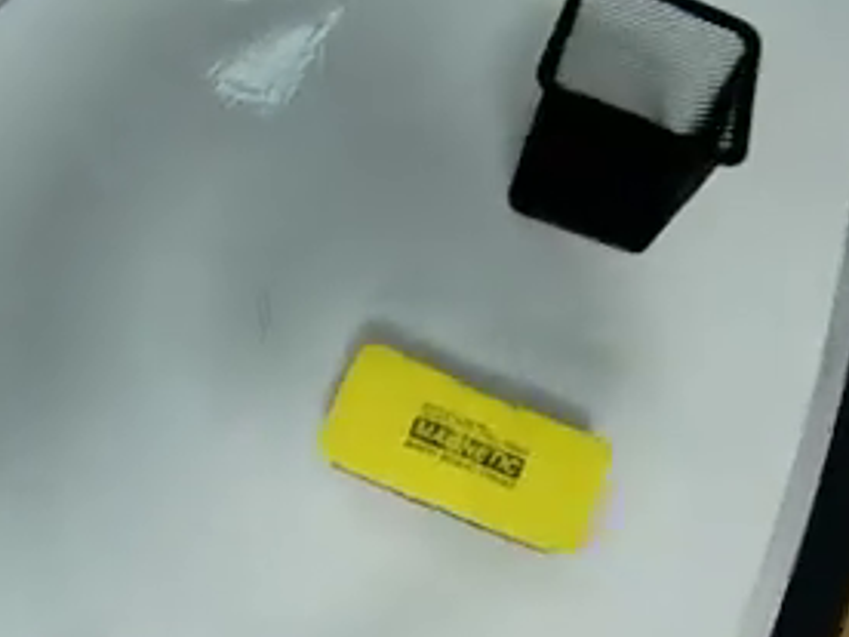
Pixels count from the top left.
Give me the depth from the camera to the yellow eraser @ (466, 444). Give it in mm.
246 mm.
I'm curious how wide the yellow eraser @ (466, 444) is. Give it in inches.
1.9 in.
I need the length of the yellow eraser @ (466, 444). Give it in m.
0.113 m.
